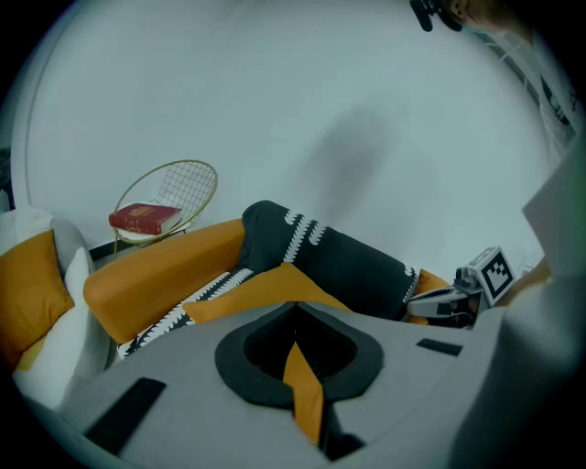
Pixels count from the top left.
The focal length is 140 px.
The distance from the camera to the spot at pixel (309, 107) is forty-nine centimetres.
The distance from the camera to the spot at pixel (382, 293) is fifty-three centimetres.
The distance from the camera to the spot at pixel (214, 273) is forty-five centimetres.
